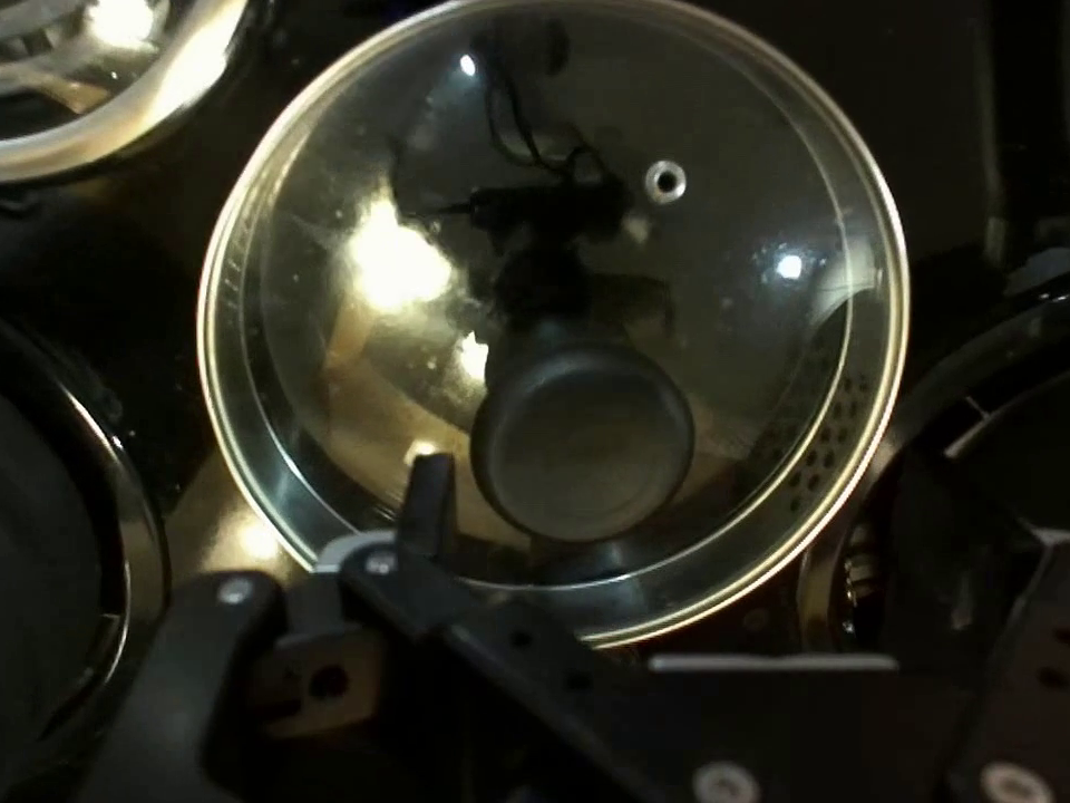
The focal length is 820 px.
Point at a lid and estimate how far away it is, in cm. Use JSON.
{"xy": [554, 263], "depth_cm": 25.6}
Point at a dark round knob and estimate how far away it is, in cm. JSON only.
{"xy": [584, 438], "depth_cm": 18.3}
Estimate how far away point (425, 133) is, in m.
0.236
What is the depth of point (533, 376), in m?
0.180
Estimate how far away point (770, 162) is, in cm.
23.3
